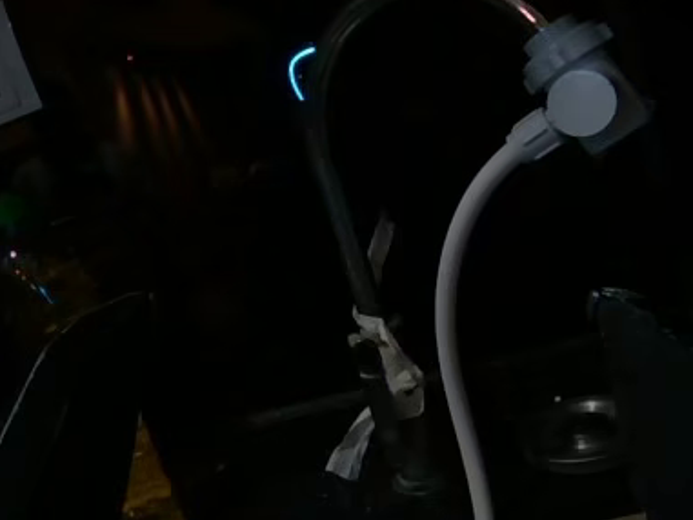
Ranking the surface at (362, 10) and the surface at (539, 120) by depth, the farther comes out as the surface at (362, 10).
In this image, the depth of the surface at (466, 453) is roughly 409mm.
The depth of the surface at (273, 420) is 551mm.
Measured from the camera, the surface at (410, 499) is 471mm away.
